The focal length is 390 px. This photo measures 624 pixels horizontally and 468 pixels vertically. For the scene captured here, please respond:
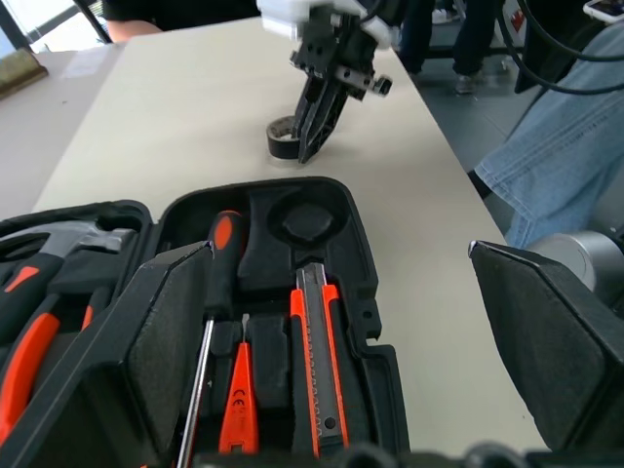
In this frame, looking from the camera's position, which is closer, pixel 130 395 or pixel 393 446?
pixel 130 395

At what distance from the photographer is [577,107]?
66.7cm

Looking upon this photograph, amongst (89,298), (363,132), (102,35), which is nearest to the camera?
(89,298)

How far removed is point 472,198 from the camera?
0.299 meters

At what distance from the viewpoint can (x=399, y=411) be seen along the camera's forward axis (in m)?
0.178

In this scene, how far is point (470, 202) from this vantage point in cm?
29.7

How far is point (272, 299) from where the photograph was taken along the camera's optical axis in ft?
0.796

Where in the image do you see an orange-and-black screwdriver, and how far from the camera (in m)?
(221, 263), 0.244 m

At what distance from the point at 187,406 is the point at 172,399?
0.135m

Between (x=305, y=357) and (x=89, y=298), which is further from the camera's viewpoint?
(x=89, y=298)

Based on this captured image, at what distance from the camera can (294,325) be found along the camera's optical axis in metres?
0.216

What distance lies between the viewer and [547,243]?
1.248 ft

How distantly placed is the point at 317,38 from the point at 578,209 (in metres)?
0.712

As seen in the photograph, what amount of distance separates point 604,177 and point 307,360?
769 mm

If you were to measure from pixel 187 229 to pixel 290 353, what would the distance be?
0.424ft

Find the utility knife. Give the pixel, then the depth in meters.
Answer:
(314, 344), 0.207 meters

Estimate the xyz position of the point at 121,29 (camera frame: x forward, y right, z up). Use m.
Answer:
(0.802, -0.400, 0.438)

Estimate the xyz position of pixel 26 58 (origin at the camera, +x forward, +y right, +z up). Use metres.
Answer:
(0.574, -0.429, 0.270)

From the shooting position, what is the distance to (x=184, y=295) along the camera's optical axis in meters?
0.080
